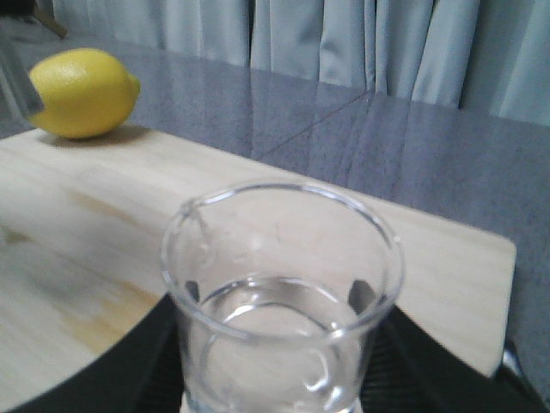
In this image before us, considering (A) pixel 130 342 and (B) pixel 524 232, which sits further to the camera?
(B) pixel 524 232

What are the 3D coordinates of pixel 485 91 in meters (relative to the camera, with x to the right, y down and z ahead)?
(0.261, -0.133, 0.536)

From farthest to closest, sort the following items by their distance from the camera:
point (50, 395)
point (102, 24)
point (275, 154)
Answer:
point (102, 24), point (275, 154), point (50, 395)

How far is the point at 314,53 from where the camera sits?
625 millimetres

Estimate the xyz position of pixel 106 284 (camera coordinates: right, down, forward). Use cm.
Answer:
(-8.2, 4.1, 20.2)

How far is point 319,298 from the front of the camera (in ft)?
0.40

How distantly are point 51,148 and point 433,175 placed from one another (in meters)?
0.32

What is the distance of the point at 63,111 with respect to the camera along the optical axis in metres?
0.31

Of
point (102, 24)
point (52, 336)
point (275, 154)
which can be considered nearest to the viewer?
point (52, 336)

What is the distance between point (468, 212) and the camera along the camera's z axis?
0.32 meters

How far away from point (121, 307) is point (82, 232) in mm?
68

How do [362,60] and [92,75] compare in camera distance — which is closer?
[92,75]

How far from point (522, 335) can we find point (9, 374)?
0.752 ft

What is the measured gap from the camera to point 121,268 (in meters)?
0.21

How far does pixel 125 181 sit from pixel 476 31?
0.46 meters

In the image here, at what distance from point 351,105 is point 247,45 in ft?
0.74

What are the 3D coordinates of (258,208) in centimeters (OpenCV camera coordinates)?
(-0.5, 0.3, 11.3)

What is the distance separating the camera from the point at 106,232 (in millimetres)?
238

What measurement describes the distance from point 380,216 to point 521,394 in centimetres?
12.6

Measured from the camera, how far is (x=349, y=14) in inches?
22.23

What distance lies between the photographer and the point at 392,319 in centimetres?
9.3

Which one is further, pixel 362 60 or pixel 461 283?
pixel 362 60

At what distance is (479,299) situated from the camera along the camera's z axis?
209mm
